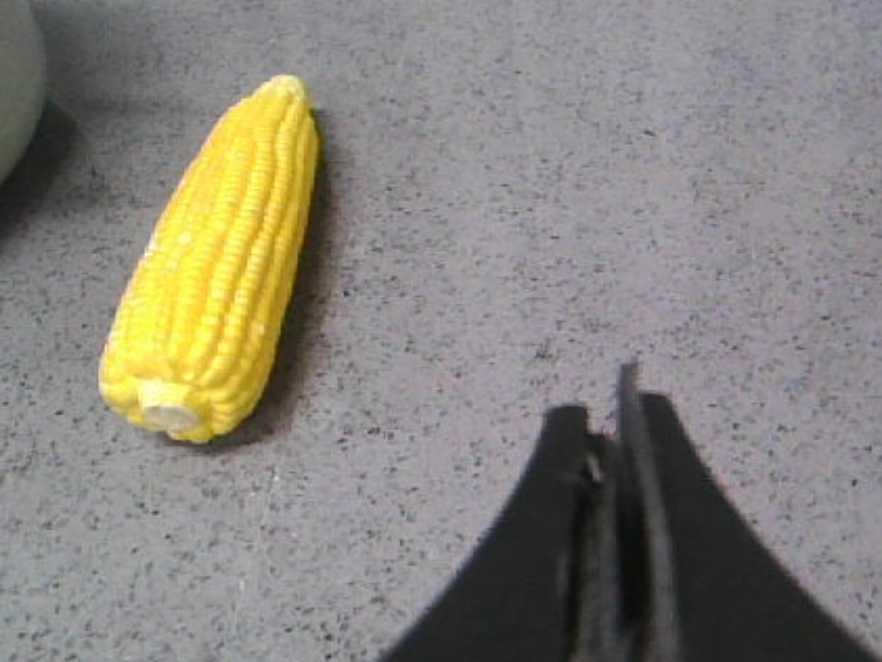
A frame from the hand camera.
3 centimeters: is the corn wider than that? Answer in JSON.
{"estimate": true}
